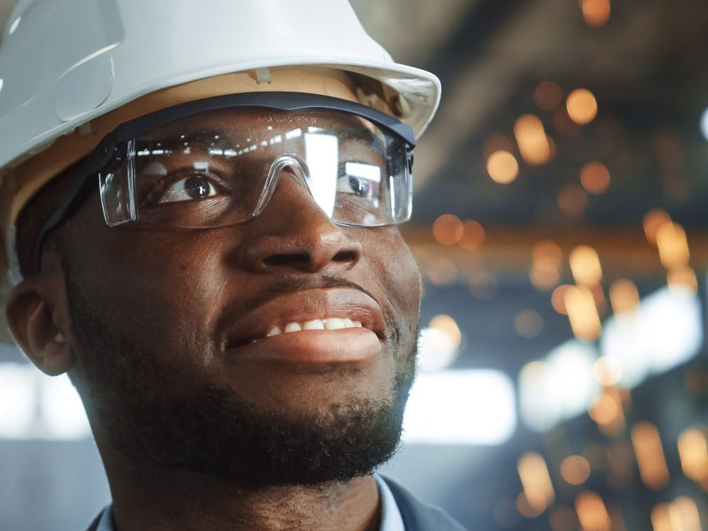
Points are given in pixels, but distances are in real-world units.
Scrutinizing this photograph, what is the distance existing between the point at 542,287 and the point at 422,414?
2.35 meters

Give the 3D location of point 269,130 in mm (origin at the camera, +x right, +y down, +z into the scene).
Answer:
(-116, -184, 1718)

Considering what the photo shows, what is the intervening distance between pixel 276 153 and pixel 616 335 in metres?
15.4

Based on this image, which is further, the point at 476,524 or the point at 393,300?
the point at 476,524

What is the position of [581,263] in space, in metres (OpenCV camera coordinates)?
(1.49, -0.01, 8.33)

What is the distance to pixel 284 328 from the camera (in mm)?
1542

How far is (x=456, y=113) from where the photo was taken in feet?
38.9

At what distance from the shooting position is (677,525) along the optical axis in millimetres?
17403

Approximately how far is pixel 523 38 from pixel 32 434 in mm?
9850

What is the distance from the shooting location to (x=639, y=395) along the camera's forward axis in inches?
679

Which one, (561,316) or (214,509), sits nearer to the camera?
(214,509)

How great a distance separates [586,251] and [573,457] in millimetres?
11316

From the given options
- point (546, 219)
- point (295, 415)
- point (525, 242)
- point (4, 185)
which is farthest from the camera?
point (546, 219)

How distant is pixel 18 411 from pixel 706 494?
937 centimetres

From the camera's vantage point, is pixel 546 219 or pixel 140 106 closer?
pixel 140 106

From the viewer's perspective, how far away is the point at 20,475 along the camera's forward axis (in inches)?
688

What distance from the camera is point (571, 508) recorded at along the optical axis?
19.5m

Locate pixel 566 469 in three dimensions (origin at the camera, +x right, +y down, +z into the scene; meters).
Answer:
(3.15, 3.04, 18.73)

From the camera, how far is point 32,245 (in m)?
1.93

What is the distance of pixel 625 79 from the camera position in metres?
11.5

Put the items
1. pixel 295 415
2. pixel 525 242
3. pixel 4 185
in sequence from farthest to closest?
pixel 525 242 > pixel 4 185 > pixel 295 415

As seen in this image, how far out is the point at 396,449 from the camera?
5.27ft

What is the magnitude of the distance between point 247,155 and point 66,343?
15.9 inches
